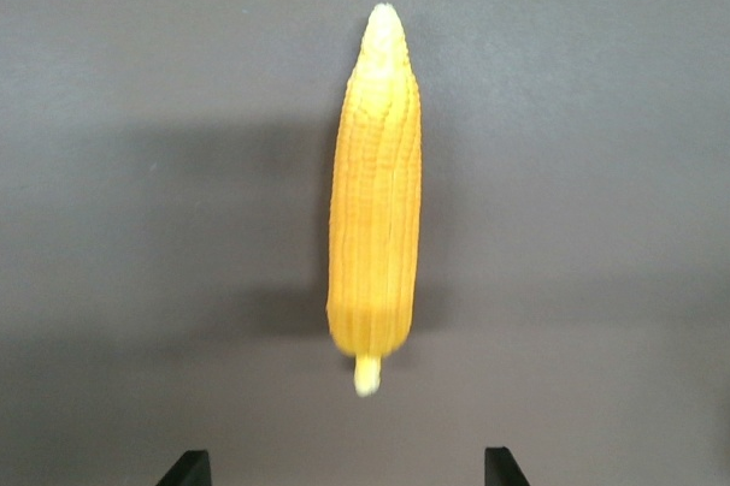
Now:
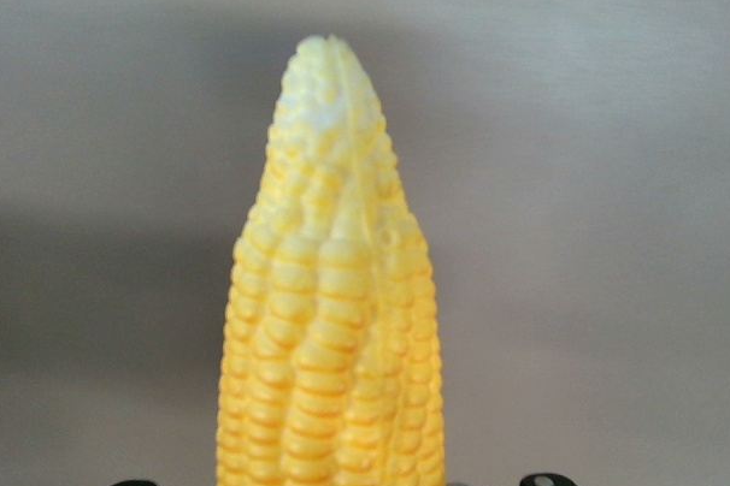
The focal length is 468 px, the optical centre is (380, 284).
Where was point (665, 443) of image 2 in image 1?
[495, 379]
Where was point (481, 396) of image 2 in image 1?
[314, 366]
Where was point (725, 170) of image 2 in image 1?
[438, 115]
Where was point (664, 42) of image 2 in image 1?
[347, 21]
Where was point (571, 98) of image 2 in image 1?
[291, 79]
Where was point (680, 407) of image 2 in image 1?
[492, 340]
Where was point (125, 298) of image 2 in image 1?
out of view
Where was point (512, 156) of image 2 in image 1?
[262, 138]
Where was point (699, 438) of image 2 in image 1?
[522, 367]
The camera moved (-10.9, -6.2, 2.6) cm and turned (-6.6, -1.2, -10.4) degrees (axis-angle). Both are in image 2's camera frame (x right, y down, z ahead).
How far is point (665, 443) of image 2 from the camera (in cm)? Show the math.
In image 1: (495, 379)
Lens distortion: small
Without the rotation = (495, 379) rotated by (6.6, 1.2, 10.4) degrees = (489, 344)
Disparity in x = 489 - 665 = -176 px
Pixels from centre = 489 - 380 = 109 px
Depth = (focal length × move right - pixels from centre × move ahead) / disparity = (468 × (-10.9) - 109 × 2.6) / (-176) = (-5101.2 - 283.4) / (-176) = -5384.6 / (-176) = 30.6 cm
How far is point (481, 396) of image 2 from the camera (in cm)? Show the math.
In image 1: (314, 366)
Lens distortion: small
Without the rotation = (314, 366) rotated by (6.6, 1.2, 10.4) degrees = (316, 299)
Disparity in x = 316 - 481 = -165 px
Pixels from centre = 316 - 380 = -64 px
Depth = (focal length × move right - pixels from centre × move ahead) / disparity = (468 × (-10.9) - (-64) × 2.6) / (-165) = (-5101.2 - (-166.4)) / (-165) = -4934.8 / (-165) = 29.9 cm
